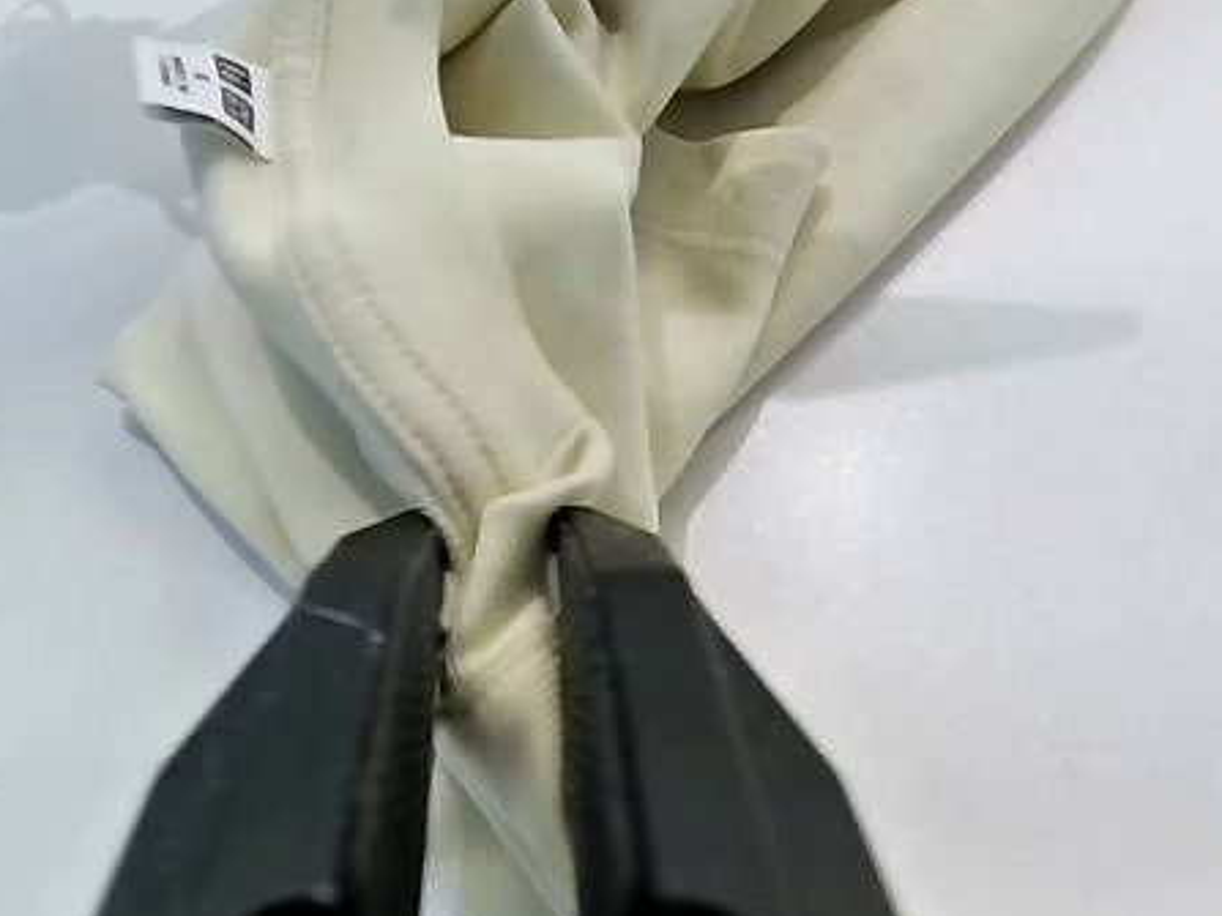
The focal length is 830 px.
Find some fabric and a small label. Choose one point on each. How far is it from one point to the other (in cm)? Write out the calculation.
Fabric: pixel (632, 53), depth ≈ 13.4 cm
Small label: pixel (209, 86), depth ≈ 11.7 cm
Difference across the image ≈ 6.3 cm
Depth difference = 13.4 − 11.7 = 1.7 cm
Total distance = √(difference across the image² + depth difference²) = √(6.3² + 1.7²) = 6.5 cm
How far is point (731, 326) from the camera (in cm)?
13.3
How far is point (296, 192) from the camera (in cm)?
11.2
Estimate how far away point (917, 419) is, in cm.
12.9
